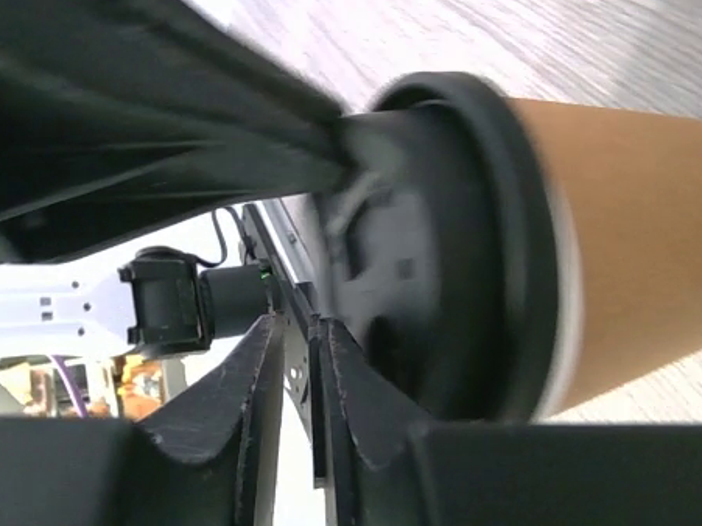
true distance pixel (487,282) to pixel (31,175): 9.1 cm
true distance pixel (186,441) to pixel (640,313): 9.2 cm
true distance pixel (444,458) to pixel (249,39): 57.2 cm
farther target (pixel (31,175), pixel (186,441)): pixel (31,175)
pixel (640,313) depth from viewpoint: 12.2 cm
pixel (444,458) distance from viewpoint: 3.5 cm
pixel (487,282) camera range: 11.0 cm
